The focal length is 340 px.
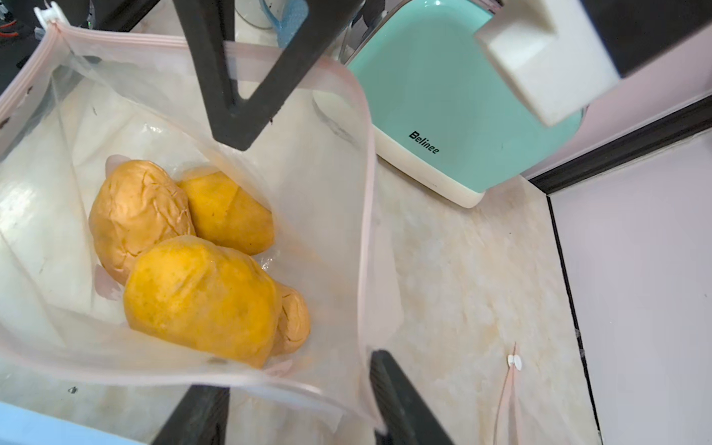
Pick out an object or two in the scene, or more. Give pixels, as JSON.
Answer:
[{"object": "clear zipper bag", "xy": [0, 204]}]

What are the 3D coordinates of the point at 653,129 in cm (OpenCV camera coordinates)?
(46.6, -14.4, 61.8)

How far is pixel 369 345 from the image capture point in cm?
33.2

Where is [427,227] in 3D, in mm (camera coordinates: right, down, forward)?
(87, 3, 461)

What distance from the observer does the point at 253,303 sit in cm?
16.7

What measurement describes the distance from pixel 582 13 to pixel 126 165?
0.203 m

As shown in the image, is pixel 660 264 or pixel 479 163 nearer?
pixel 479 163

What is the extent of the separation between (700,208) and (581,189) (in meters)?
0.158

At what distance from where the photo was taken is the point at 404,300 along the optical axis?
15.41 inches

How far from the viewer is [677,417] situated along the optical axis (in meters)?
0.514

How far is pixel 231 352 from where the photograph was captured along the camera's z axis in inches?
6.28

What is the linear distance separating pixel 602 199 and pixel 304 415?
0.634 metres

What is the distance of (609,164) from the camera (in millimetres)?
671

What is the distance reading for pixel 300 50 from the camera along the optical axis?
95mm

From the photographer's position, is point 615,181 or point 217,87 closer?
point 217,87

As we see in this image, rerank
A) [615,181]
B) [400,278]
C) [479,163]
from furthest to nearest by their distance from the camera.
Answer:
[615,181]
[479,163]
[400,278]

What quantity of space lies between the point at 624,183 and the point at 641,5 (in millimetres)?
681

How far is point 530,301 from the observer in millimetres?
543
